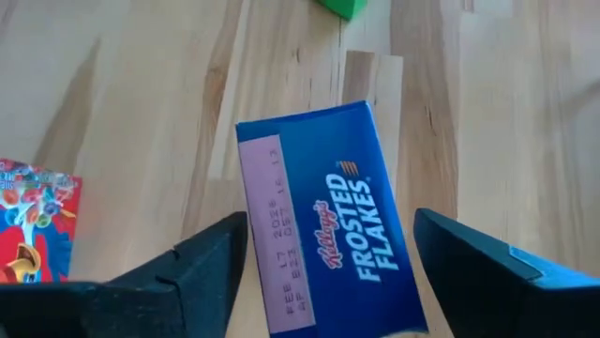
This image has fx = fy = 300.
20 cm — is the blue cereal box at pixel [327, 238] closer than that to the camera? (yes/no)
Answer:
yes
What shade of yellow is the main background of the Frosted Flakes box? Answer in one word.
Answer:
Blue
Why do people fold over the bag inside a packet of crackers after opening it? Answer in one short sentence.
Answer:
Folding it over keeps out air and moisture so the crackers stay crisp.
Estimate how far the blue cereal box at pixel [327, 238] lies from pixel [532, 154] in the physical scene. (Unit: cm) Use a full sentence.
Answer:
A straight line from pixel [532, 154] to the blue cereal box at pixel [327, 238] would be 20.9 cm long.
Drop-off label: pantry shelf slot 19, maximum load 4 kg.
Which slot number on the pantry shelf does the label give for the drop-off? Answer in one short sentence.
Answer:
The label gives slot 19.
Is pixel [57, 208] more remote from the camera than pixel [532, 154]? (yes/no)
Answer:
no
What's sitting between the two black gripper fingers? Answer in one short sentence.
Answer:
A small Frosted Flakes box is between the two gripper fingers.
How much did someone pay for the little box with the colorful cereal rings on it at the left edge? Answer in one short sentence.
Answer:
I can't tell what it cost from the photo.
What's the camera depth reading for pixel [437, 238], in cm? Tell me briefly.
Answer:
The z-distance from the camera to pixel [437, 238] is 8.9 cm.
